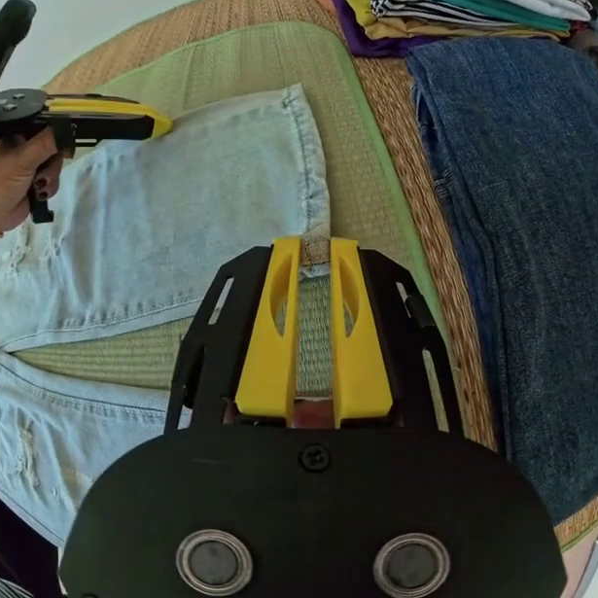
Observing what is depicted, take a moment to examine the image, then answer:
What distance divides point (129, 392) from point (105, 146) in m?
0.293

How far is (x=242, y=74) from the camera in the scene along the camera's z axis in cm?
24.0

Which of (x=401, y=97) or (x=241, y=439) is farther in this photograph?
(x=401, y=97)

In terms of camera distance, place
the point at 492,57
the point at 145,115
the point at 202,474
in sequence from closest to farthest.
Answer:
the point at 202,474 → the point at 492,57 → the point at 145,115

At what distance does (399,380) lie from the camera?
0.068m

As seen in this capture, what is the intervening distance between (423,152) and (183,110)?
0.263 m

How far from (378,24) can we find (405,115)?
118mm

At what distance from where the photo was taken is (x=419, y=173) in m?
0.191

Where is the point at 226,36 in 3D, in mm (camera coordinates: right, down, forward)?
(-116, -367, 264)

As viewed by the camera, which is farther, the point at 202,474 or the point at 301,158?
the point at 301,158

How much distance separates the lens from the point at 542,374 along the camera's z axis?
4.68 inches

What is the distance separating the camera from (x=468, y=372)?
164 mm

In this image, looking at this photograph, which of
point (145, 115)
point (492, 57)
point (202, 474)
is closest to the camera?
point (202, 474)

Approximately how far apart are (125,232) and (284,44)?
0.293 meters

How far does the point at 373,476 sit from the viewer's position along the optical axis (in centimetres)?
4.8

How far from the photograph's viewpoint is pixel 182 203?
218 mm

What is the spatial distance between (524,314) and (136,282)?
11.22 inches

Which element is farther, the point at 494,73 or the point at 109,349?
the point at 109,349

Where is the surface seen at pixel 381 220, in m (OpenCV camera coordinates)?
(0.061, -0.057, 0.189)

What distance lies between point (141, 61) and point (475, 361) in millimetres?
595

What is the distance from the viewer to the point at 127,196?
0.771ft

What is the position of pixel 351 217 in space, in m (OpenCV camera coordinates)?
(0.039, -0.060, 0.192)

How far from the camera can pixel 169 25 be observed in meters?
0.310
